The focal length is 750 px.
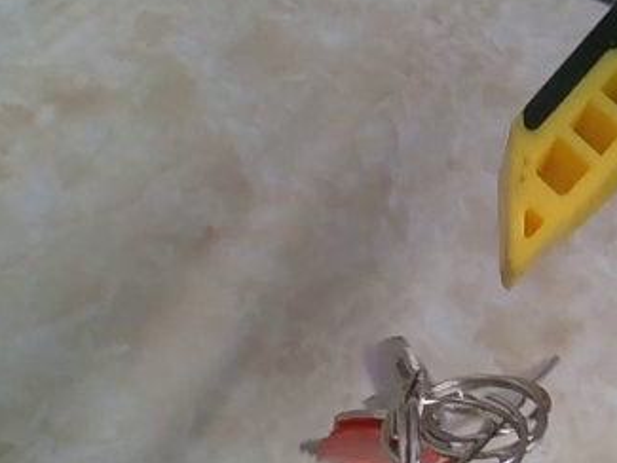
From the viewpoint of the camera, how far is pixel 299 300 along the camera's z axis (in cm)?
42.2

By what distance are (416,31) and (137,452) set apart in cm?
37.0

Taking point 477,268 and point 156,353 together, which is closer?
point 156,353

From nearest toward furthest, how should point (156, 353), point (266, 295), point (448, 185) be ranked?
1. point (156, 353)
2. point (266, 295)
3. point (448, 185)

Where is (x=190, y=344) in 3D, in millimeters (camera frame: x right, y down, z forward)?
(-61, 60, 401)

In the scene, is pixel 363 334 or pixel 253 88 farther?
pixel 253 88

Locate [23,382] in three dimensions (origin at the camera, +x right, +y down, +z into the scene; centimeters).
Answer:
(-13.8, 7.4, 38.1)

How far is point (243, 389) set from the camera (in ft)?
1.276

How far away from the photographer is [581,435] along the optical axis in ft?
1.279

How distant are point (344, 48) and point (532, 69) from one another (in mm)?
146

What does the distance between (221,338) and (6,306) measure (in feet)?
0.360

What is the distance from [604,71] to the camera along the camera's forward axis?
0.168 metres

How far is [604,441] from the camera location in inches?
15.30

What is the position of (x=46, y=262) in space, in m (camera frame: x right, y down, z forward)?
(-0.139, 0.017, 0.421)

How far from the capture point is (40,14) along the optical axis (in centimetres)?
53.2

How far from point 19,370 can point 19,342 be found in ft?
0.051

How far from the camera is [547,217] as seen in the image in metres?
0.168

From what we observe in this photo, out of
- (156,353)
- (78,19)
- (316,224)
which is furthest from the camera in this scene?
(78,19)

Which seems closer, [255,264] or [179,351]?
[179,351]

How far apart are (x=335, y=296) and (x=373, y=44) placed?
221 mm

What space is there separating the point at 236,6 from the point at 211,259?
0.724ft

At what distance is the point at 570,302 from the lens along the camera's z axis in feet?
1.445

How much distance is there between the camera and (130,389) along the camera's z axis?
383mm
